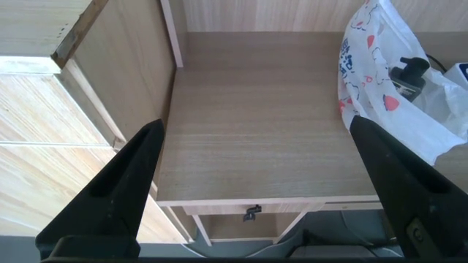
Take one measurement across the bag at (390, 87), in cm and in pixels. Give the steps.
Actual span ≈ 28.1 cm
Opposite edges: (343, 37), (449, 149)
Span in pixels = √((449 - 343)² + (149 - 37)²) = 154 px
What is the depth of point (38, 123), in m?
0.281
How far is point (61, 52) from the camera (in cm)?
21.2
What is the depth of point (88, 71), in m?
0.248
